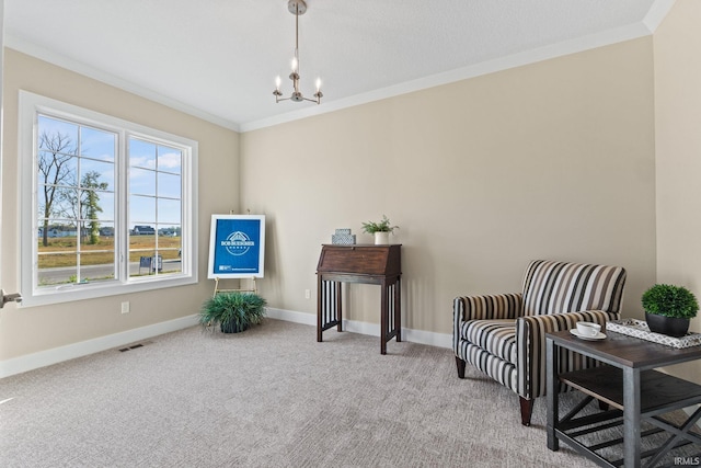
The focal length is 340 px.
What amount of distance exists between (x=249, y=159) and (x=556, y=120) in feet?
12.3

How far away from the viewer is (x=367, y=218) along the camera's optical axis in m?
3.86

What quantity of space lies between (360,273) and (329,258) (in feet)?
1.48

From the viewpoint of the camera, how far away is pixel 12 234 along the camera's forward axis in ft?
9.25

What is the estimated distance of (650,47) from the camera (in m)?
2.60

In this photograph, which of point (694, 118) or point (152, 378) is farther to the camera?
point (152, 378)

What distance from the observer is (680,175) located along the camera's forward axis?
223 centimetres

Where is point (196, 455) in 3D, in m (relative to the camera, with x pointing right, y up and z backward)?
(-0.85, -1.22, -1.85)

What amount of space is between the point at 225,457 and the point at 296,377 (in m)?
0.94

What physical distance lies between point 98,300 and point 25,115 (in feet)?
5.78

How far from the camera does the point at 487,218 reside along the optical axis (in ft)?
10.5

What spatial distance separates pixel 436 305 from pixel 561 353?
1.44 metres

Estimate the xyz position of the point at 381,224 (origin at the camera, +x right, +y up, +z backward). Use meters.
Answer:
(0.33, 0.10, -3.58)

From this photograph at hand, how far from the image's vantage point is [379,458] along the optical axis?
183 centimetres

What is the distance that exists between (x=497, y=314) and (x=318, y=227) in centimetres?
231

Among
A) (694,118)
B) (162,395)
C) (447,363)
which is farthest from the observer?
(447,363)

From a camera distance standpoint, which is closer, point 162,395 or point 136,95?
point 162,395

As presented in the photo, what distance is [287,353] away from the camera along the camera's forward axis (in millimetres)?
3266

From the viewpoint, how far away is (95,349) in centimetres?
331

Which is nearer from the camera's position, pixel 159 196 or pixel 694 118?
pixel 694 118

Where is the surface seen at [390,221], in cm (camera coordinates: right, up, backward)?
(44, 13, -371)

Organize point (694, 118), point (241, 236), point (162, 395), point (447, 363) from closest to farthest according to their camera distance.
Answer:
point (694, 118) < point (162, 395) < point (447, 363) < point (241, 236)

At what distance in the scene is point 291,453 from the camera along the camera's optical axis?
73.6 inches
